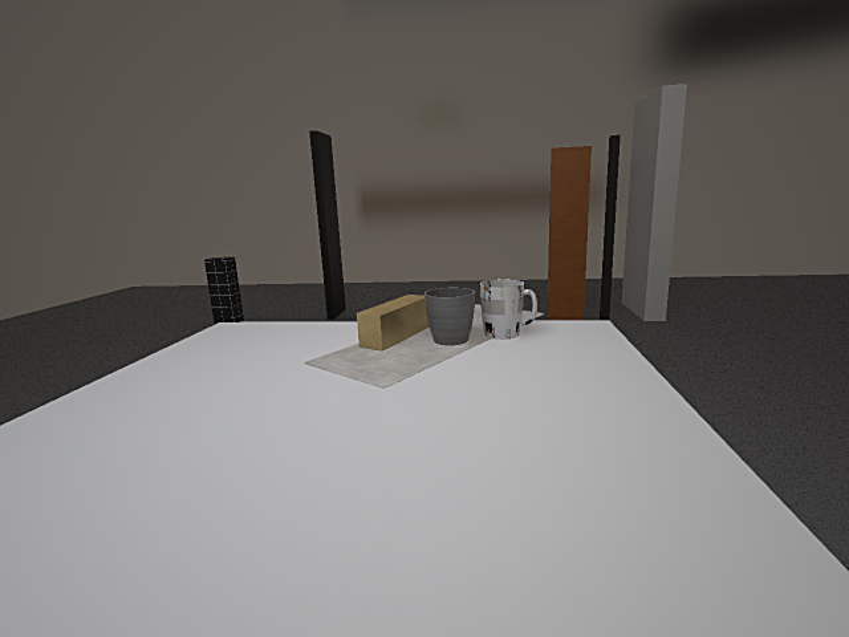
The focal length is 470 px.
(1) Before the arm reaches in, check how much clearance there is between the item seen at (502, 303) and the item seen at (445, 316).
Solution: 0.7 inches.
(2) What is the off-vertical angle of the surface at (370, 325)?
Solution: 0 deg.
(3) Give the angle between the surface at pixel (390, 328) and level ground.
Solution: 90 deg.
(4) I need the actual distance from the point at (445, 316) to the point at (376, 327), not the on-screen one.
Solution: 5.2 inches.
